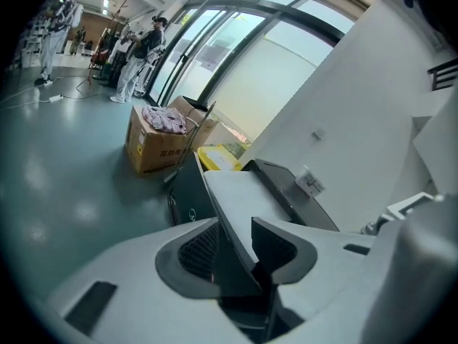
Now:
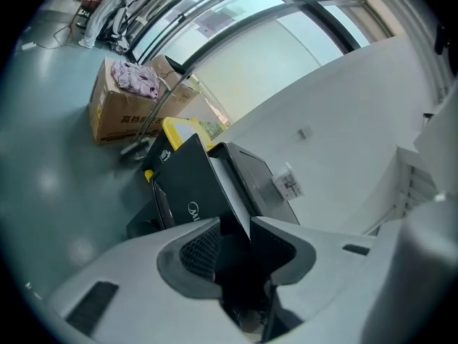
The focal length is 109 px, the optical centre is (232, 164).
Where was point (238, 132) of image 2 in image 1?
[259, 148]
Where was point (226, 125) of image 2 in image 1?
[246, 143]
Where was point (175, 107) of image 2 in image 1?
[202, 137]
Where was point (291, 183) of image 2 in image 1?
[312, 181]
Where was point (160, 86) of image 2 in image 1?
[187, 123]
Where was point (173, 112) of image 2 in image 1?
[201, 141]
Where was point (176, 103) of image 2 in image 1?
[202, 134]
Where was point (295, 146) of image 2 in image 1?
[313, 148]
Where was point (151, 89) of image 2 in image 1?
[180, 126]
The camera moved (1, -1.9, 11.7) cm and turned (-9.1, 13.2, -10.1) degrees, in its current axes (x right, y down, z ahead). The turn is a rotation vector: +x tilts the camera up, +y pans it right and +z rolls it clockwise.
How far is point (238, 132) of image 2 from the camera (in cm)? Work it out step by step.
Same point in image 1: (259, 148)
Lens distortion: small
Without the rotation = (259, 148) rotated by (9.1, -13.2, 10.1) degrees = (238, 133)
Parallax in y = 133 - 132 = 1 px, too small to triangulate
Depth by eye ~ 80.5 cm
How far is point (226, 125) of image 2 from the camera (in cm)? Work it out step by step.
Same point in image 1: (246, 143)
Lens distortion: small
Without the rotation = (246, 143) rotated by (9.1, -13.2, 10.1) degrees = (226, 125)
Parallax in x = 226 - 226 = 0 px, too small to triangulate
Depth by eye ~ 112.3 cm
